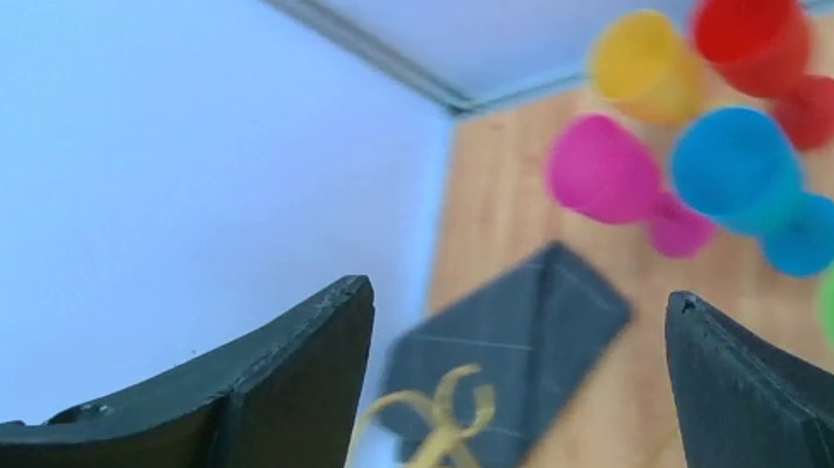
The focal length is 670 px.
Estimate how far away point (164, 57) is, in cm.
69.0
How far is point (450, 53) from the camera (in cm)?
89.7
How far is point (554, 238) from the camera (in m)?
0.757
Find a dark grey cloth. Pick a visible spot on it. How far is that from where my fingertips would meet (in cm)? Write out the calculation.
Where the fingertips would meet: at (514, 295), depth: about 14.9 cm
Dark grey cloth: at (539, 325), depth: about 69.6 cm
Forward = object depth - fingertip depth = 69.6 - 14.9 = 54.7 cm
Right of the fingertips: about 2.3 cm
Down from the fingertips: about 9.9 cm
Straight-line distance = sqrt(forward^2 + right^2 + down^2) = sqrt(54.7^2 + 2.3^2 + 9.9^2) = 55.6 cm
